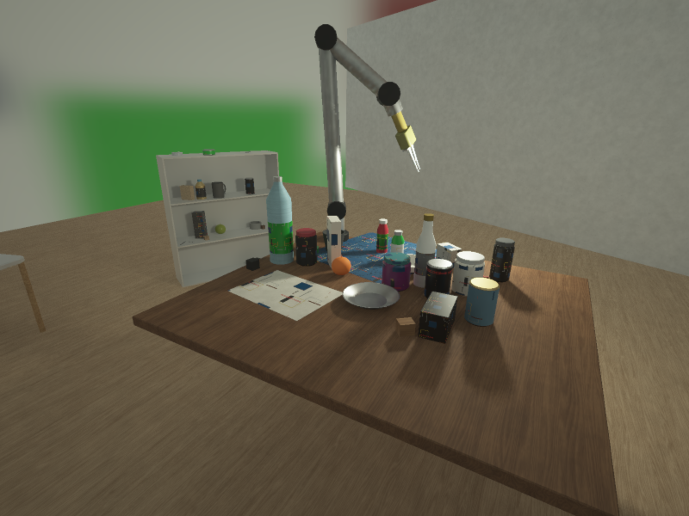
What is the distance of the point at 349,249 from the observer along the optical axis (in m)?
1.51

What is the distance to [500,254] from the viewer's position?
1.19 meters

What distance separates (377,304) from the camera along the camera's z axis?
3.468 ft

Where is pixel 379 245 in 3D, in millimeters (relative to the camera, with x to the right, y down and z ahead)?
(138, -49, 1464)

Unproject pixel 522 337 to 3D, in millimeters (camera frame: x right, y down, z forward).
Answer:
(439, 197, 912)

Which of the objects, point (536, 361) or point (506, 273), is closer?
point (536, 361)

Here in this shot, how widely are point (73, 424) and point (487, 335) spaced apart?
1641mm

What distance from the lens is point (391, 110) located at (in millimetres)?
1381

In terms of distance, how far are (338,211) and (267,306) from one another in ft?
2.07

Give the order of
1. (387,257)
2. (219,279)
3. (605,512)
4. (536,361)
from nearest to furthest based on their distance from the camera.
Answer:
(605,512)
(536,361)
(387,257)
(219,279)

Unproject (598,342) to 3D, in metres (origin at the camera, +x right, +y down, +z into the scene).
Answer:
(1.432, 0.479, 2.085)

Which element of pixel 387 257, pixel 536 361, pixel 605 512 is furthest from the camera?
pixel 387 257

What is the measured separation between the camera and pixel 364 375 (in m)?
0.77

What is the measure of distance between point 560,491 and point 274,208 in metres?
1.06

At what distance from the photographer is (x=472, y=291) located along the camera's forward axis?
37.04 inches

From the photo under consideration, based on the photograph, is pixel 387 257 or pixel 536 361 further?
pixel 387 257

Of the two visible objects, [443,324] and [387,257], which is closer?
[443,324]

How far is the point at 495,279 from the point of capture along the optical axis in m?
1.22

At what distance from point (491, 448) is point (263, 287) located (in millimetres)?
782

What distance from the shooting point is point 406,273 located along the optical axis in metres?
1.13

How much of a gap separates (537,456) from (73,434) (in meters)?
1.67

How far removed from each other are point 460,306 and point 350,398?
1.617 feet

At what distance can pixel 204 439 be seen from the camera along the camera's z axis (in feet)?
4.72
